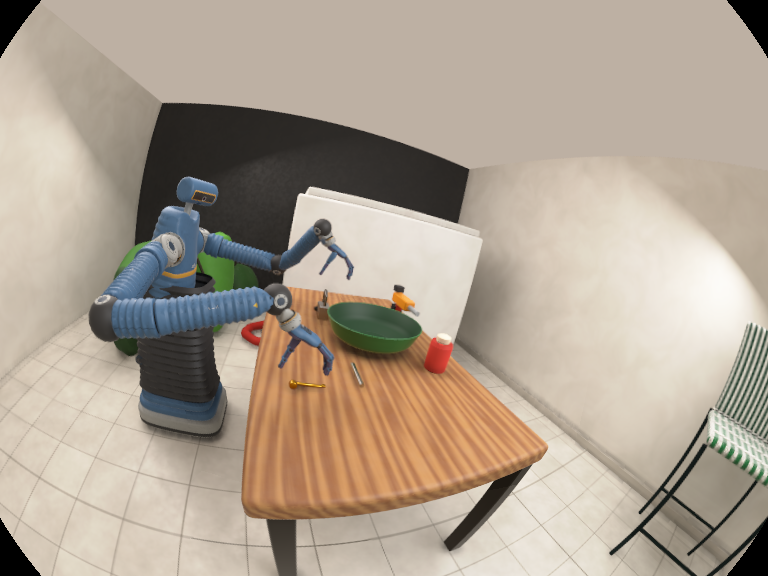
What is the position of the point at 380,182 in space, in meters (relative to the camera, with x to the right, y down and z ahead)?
(-0.048, -1.451, 3.520)

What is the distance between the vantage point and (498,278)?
3129 mm

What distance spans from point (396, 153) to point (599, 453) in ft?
13.75

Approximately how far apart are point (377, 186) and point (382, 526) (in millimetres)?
3623

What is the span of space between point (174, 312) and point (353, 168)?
331.0 cm

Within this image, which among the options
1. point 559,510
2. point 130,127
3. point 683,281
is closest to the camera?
point 559,510

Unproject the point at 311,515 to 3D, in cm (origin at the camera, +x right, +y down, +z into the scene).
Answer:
(-14.9, 46.7, 40.1)

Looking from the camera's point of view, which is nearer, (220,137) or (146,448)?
(146,448)

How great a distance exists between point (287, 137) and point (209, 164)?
1.09m

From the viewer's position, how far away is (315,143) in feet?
10.15

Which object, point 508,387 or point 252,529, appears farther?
point 508,387

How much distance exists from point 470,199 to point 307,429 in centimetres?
394.0

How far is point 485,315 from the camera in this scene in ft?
10.71

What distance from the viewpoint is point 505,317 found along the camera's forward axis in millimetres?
2935

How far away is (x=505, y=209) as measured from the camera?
3105 millimetres

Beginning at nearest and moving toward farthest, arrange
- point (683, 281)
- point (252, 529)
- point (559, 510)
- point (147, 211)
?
1. point (252, 529)
2. point (559, 510)
3. point (683, 281)
4. point (147, 211)

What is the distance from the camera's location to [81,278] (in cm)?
149.8

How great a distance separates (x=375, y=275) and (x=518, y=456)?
1.84 m

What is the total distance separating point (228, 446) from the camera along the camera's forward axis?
3.841ft

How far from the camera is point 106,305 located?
1.274 feet

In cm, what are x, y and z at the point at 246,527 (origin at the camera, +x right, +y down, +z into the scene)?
(-60.7, 105.8, 74.3)

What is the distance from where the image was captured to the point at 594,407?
1674mm
